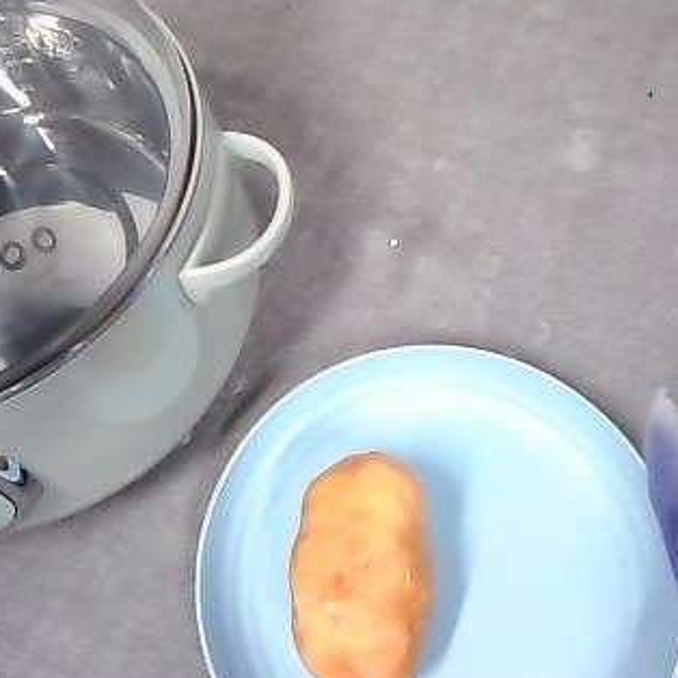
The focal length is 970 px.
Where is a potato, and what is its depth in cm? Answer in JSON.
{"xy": [359, 558], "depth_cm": 37.5}
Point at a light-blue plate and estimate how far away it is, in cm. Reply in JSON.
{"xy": [551, 657], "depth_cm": 9.8}
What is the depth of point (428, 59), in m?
0.57
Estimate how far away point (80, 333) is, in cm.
35.2
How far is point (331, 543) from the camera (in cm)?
38.1
